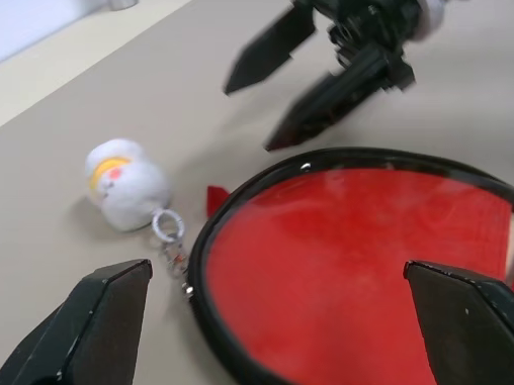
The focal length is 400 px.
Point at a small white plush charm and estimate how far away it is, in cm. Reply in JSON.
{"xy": [129, 186], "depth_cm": 24.3}
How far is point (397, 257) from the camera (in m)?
0.205
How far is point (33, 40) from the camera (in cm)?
58.1
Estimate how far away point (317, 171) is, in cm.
25.5
